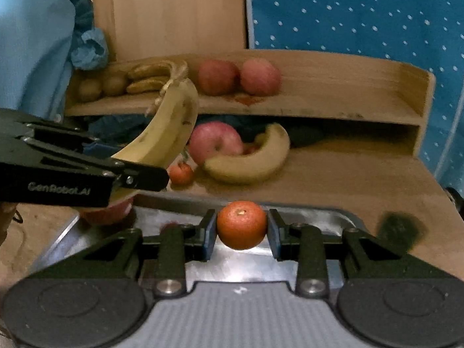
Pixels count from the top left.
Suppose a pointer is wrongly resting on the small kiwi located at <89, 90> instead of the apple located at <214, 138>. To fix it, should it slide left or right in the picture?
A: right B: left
A
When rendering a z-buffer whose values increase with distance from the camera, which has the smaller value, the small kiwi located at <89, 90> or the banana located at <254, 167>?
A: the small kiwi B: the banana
B
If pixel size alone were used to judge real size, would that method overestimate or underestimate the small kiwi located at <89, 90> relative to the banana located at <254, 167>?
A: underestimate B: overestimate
A
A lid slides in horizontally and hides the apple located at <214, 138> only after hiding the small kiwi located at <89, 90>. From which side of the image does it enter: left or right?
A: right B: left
B
